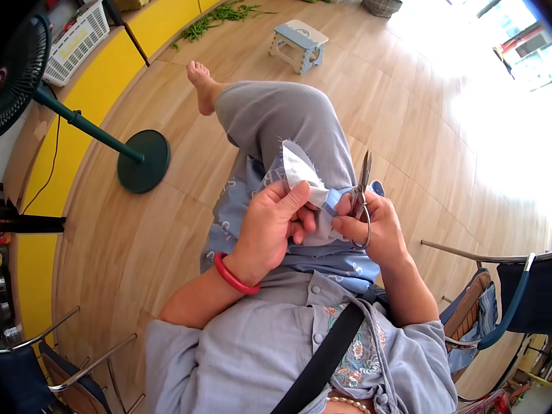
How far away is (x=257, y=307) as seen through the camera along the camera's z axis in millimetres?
240

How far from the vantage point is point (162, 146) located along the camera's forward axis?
834mm

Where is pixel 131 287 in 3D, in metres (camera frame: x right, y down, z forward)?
(-0.699, 0.369, 0.785)

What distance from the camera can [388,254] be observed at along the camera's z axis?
0.22 m

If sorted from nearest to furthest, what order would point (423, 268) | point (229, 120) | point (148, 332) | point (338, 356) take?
point (338, 356) < point (148, 332) < point (229, 120) < point (423, 268)

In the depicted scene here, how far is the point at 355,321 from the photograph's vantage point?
220 millimetres

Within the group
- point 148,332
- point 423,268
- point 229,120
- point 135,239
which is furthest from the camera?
point 423,268

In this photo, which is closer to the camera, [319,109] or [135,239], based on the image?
[319,109]

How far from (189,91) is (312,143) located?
87.1 cm

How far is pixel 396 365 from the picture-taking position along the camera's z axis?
16.2cm

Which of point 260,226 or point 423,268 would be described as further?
point 423,268

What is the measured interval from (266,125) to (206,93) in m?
0.34

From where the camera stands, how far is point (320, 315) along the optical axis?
0.23 metres

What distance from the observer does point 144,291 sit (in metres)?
0.80

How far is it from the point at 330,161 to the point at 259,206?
127 mm

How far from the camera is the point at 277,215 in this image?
0.749ft

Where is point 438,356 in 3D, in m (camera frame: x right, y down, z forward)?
(0.225, 0.203, 0.168)

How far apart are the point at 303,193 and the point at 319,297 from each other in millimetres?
147

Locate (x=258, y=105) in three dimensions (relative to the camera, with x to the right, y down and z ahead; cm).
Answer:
(-2.7, -15.7, 29.8)

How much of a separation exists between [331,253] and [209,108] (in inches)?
19.13

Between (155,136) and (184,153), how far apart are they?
0.19 m

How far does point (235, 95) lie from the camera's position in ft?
1.12
